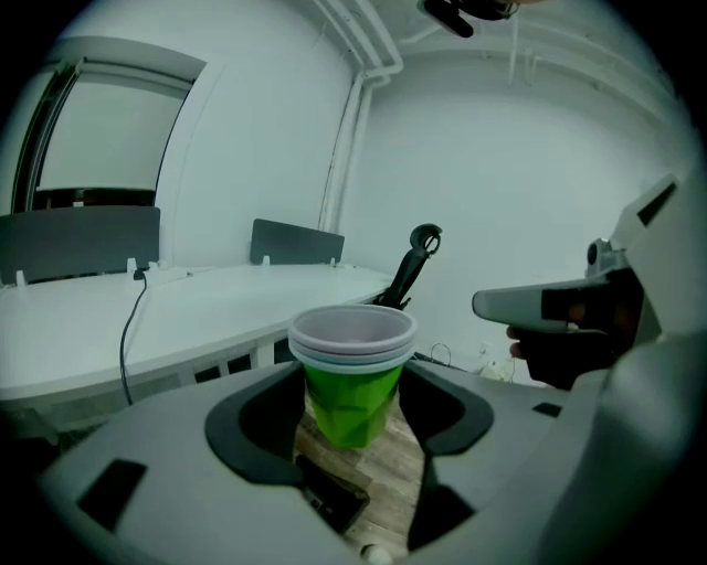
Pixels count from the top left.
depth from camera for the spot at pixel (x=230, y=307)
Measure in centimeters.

37.0 centimeters

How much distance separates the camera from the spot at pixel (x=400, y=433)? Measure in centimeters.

76.0 centimeters

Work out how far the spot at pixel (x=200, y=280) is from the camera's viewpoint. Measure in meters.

0.477 meters

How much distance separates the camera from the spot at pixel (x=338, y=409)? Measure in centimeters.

7.2 centimeters

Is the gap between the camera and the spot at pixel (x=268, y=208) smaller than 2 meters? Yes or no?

yes

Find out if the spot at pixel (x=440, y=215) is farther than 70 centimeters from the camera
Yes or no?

yes

